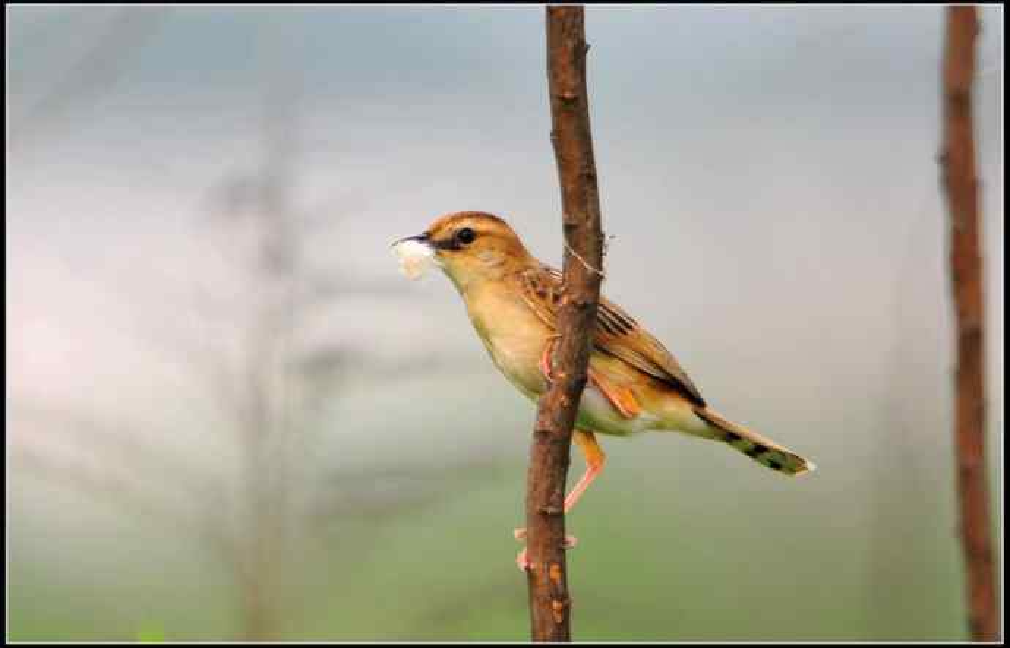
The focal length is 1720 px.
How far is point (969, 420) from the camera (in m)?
0.263
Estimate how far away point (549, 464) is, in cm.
33.5
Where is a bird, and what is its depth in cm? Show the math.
Location: (614, 354)
Opposite edges: (423, 231), (798, 474)
Size in pixels = √((798 − 423)² + (474 − 231)²) = 447 px
Actual size ≈ 10.5 cm
Depth = focal length × actual size / size in pixels = 1720 × 10.5 / 447 = 40.4 cm
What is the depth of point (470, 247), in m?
0.393
